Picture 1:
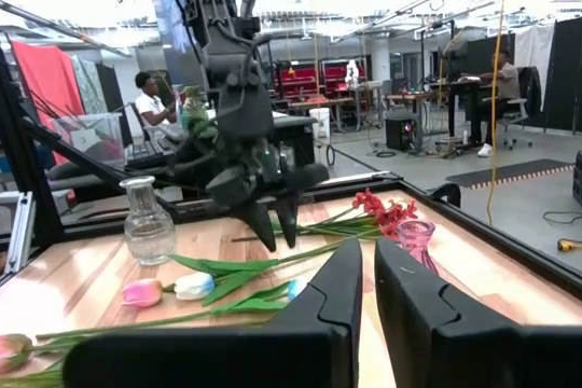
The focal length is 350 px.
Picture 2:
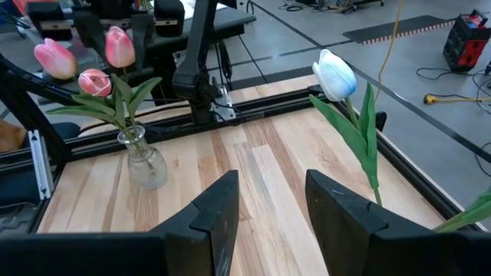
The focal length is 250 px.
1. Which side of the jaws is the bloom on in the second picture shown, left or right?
right
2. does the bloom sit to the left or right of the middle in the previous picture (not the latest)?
left
